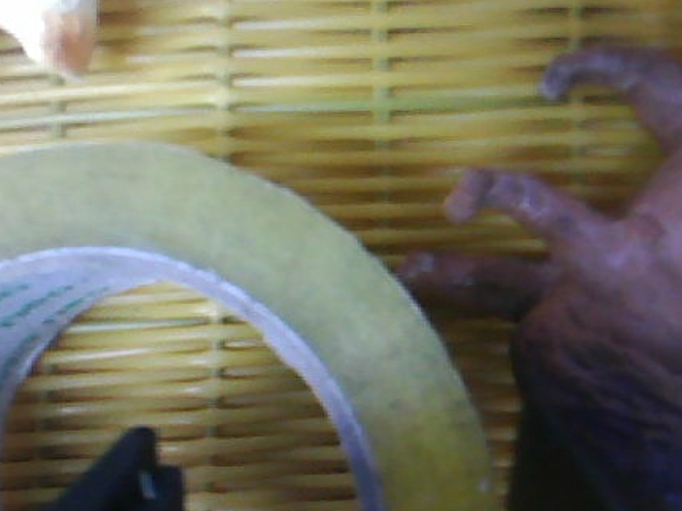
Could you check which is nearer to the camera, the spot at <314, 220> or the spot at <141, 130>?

The spot at <314, 220>.

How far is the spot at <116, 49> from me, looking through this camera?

Approx. 16.0 centimeters.

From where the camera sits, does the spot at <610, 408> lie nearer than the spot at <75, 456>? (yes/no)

Yes.

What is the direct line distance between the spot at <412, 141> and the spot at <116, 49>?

Approx. 6.3 centimeters.

